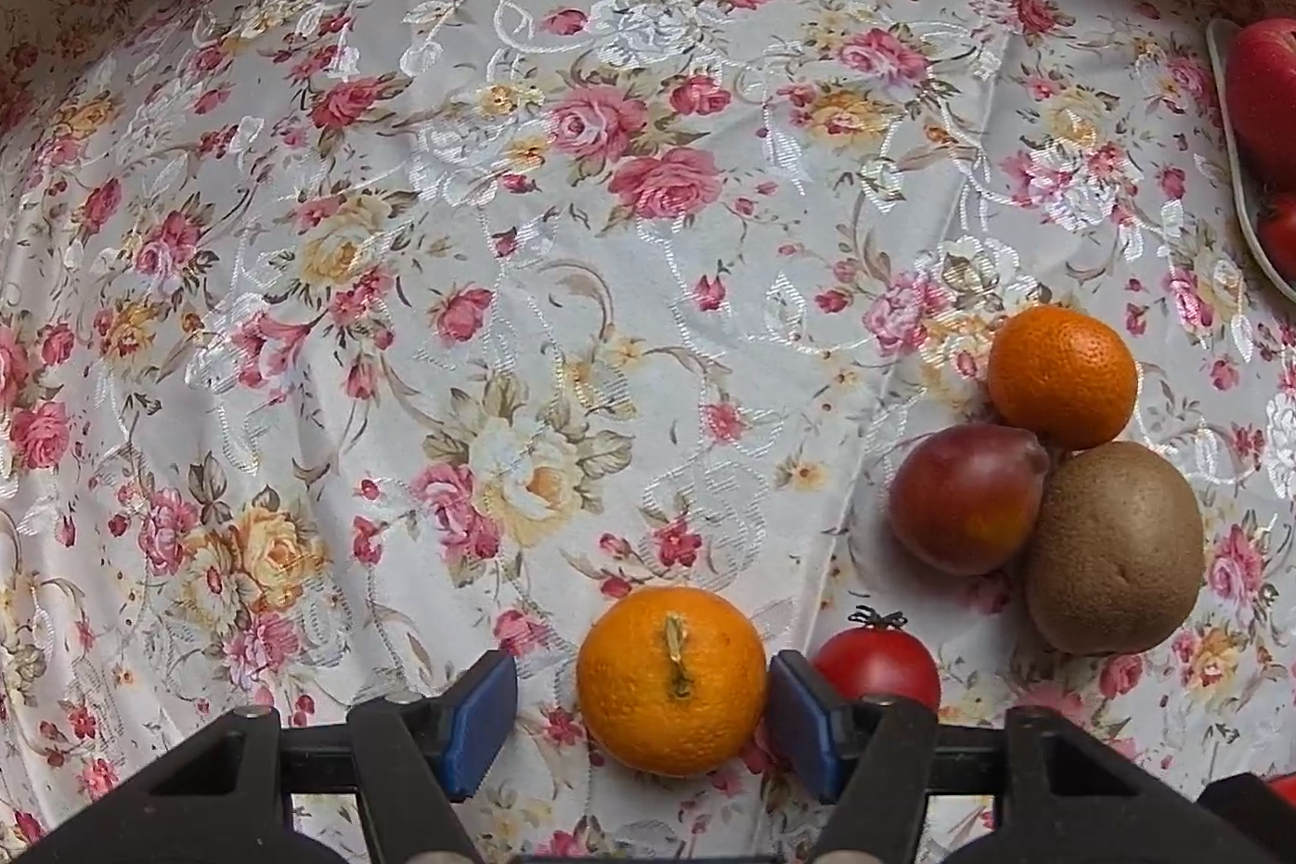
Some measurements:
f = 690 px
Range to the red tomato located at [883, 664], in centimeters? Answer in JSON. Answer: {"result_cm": 14.1}
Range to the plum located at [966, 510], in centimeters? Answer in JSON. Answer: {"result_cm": 14.0}
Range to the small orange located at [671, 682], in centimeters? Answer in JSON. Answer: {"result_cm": 13.4}
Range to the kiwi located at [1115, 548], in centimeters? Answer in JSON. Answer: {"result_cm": 12.7}
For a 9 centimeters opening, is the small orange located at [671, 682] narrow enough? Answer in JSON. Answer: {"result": true}
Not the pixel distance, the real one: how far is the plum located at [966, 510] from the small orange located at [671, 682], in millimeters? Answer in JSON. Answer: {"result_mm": 73}
